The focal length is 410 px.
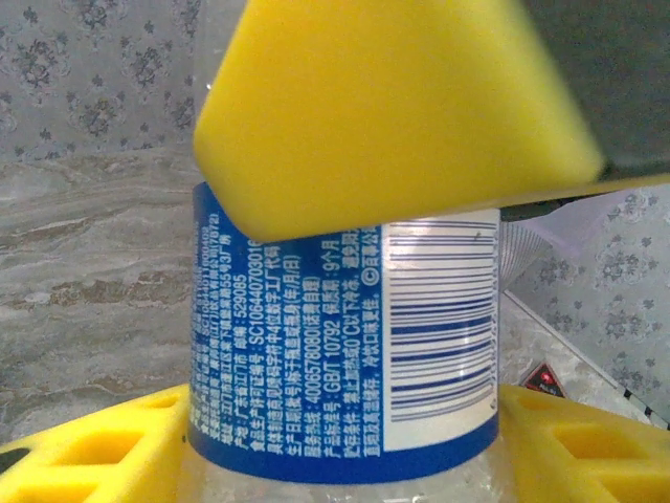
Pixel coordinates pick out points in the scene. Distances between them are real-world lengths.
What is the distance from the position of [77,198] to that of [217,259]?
46.6 centimetres

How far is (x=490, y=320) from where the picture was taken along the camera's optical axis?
0.064 meters

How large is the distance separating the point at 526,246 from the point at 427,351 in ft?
0.868

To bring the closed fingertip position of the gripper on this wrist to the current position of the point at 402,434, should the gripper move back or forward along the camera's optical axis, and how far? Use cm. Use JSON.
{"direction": "back", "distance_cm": 3.8}

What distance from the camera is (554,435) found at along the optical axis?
65mm

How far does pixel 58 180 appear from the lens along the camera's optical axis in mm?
448

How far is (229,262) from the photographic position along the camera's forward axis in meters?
0.059

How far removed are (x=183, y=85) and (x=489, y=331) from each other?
593 millimetres

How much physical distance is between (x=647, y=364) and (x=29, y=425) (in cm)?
71.0

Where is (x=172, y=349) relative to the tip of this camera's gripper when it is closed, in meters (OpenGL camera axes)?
(-0.146, -0.049, -0.260)

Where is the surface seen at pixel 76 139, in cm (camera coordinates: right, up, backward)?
(-32.5, 13.8, -50.2)

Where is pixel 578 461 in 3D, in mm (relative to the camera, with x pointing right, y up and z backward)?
(34, -30, -58)

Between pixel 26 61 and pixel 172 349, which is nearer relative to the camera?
pixel 172 349

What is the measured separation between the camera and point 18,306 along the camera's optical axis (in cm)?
33.3

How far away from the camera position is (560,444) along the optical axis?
62mm

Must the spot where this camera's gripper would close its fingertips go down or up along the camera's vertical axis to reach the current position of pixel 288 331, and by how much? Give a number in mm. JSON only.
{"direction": "up", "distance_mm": 24}

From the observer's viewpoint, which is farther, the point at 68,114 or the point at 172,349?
the point at 68,114

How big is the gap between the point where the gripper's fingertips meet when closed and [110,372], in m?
0.299

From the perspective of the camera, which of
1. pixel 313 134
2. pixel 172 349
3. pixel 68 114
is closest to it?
pixel 313 134

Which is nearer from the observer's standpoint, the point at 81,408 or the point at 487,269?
the point at 487,269

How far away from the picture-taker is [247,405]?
57mm

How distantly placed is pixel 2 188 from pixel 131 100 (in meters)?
0.182

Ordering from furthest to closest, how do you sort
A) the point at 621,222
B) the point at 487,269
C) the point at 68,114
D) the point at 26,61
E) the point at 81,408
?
the point at 621,222 → the point at 68,114 → the point at 26,61 → the point at 81,408 → the point at 487,269

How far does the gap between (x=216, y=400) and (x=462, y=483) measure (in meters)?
0.037

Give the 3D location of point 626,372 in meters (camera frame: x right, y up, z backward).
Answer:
(0.418, -0.175, -0.592)

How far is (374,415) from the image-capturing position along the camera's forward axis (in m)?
0.054

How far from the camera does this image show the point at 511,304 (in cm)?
58.1
